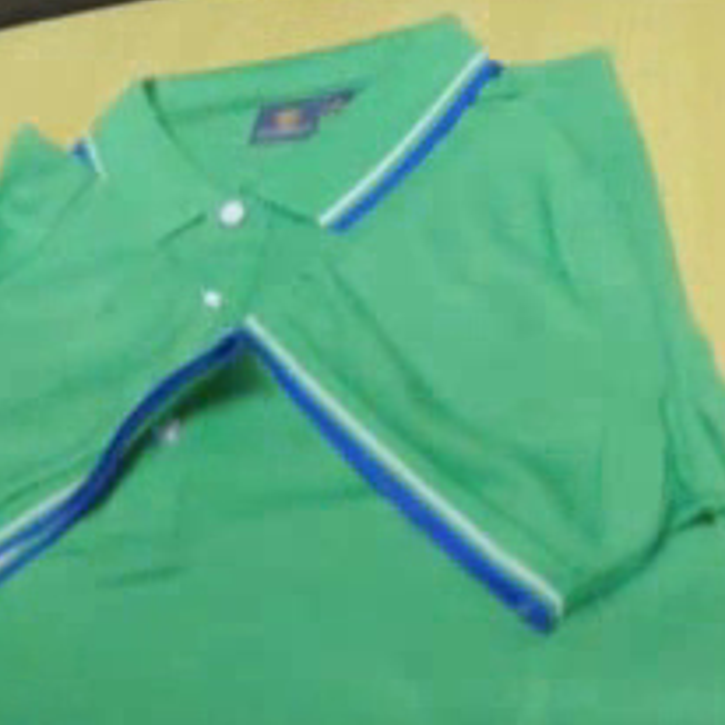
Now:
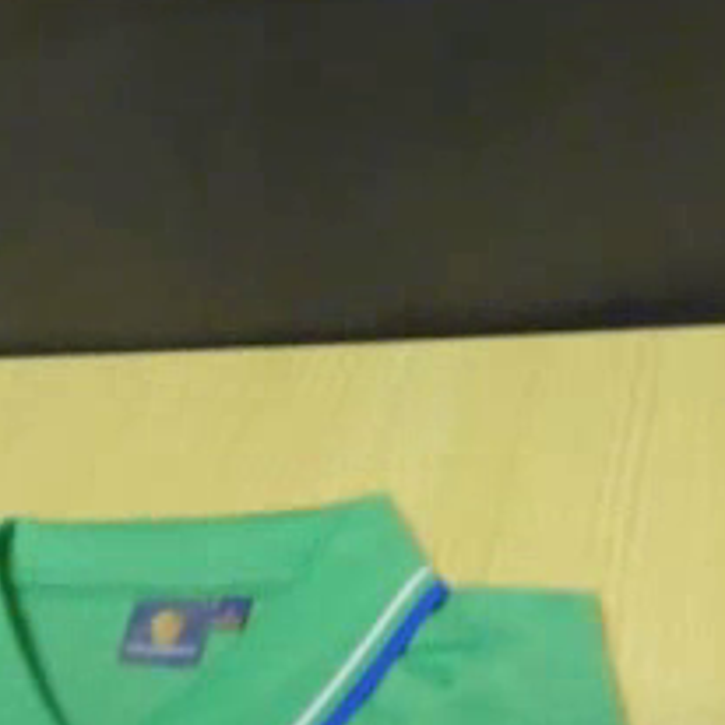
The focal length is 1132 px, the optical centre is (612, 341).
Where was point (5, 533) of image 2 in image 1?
[148, 84]
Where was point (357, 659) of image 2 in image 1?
[438, 107]
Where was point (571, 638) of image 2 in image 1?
[592, 85]
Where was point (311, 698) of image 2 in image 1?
[408, 134]
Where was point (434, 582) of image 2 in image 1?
[490, 61]
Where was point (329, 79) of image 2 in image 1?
out of view
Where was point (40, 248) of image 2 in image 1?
out of view
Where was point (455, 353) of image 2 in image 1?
out of view
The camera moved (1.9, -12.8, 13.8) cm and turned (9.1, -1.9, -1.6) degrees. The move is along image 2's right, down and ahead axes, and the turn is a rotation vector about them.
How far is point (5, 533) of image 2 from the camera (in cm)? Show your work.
Match in image 1: (148, 84)
Lens distortion: too large to triangulate
Depth by eye ≈ 33.3 cm
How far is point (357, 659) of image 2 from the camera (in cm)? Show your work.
Match in image 1: (438, 107)
Lens distortion: too large to triangulate
Depth by eye ≈ 28.4 cm
